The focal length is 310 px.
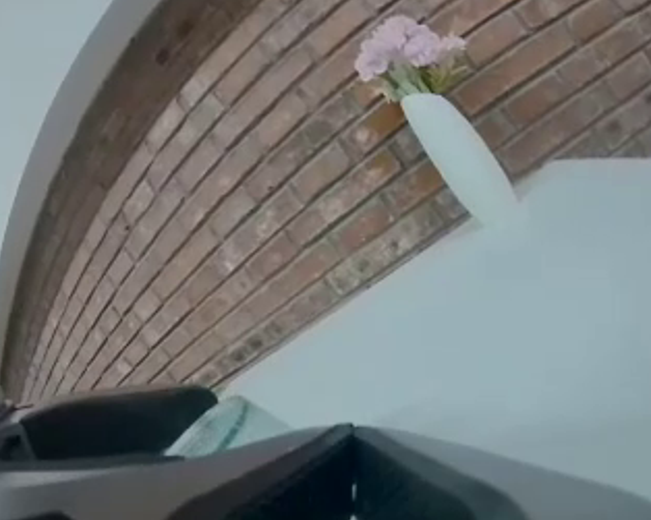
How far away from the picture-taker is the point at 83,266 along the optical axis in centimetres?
75.5

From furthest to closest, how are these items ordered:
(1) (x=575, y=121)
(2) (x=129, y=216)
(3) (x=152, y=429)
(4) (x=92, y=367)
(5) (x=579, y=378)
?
(4) (x=92, y=367)
(2) (x=129, y=216)
(1) (x=575, y=121)
(3) (x=152, y=429)
(5) (x=579, y=378)

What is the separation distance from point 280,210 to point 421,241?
0.26 m

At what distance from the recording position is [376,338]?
351mm

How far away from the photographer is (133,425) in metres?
0.14

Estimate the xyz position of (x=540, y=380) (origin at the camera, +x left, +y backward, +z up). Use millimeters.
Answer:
(-114, -137, -64)

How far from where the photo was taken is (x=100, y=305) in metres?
0.78

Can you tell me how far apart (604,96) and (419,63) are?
33.3 centimetres

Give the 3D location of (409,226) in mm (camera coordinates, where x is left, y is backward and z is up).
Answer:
(-140, -513, 57)

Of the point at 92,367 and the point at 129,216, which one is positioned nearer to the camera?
the point at 129,216

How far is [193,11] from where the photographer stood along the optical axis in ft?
1.65

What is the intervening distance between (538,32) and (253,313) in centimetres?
72.8

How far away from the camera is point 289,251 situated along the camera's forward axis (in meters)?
0.58

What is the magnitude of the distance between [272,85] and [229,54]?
11.1 cm

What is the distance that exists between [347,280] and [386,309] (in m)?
0.17

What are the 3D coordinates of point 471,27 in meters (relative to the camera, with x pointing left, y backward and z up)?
(-0.218, -0.399, 0.371)

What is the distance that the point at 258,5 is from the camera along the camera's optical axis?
47.5 centimetres

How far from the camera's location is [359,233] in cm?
53.9

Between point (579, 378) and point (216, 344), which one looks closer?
point (579, 378)

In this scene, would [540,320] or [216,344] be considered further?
[216,344]

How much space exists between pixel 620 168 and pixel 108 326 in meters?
1.10

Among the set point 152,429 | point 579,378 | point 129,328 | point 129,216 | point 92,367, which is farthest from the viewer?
point 92,367

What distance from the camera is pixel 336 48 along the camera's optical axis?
0.47 m
